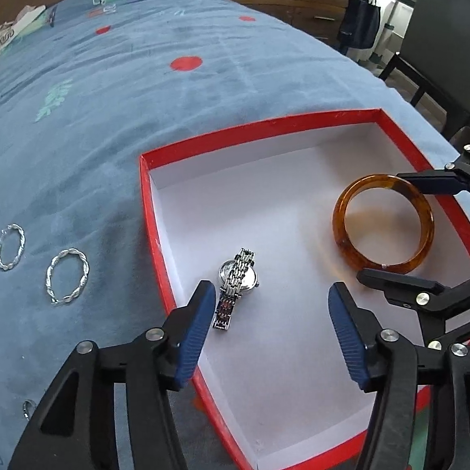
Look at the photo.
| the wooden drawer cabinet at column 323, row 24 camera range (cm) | 121.7 |
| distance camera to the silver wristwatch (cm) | 14.0 |
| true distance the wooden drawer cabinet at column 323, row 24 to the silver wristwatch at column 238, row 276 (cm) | 173.9 |
